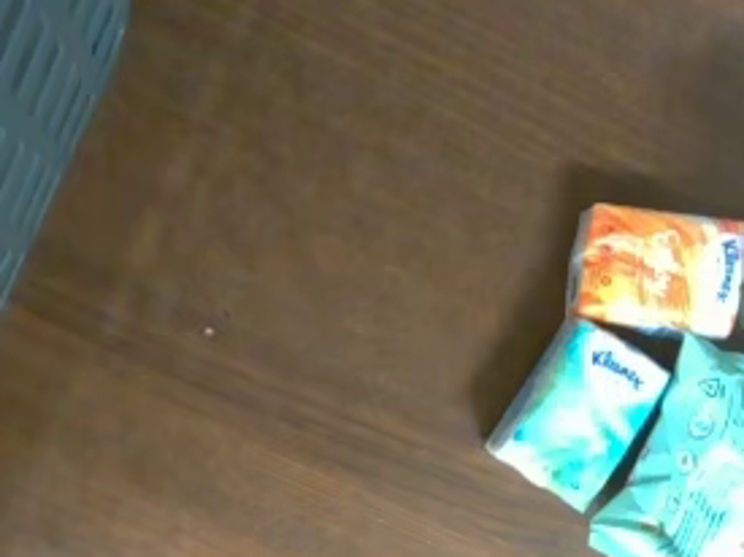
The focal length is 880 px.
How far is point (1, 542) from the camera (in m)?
0.418
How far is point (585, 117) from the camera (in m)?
0.420
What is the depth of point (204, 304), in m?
0.417
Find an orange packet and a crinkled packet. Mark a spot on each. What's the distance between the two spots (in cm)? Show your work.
Orange packet: at (656, 266), depth ≈ 39.3 cm
Crinkled packet: at (680, 525), depth ≈ 38.3 cm
Offset across the image ≈ 11.5 cm
Depth offset = 39.3 - 38.3 = 1.0 cm
Straight-line distance = √(offset across the image² + depth offset²) = √(11.5² + 1.0²) = 11.5 cm
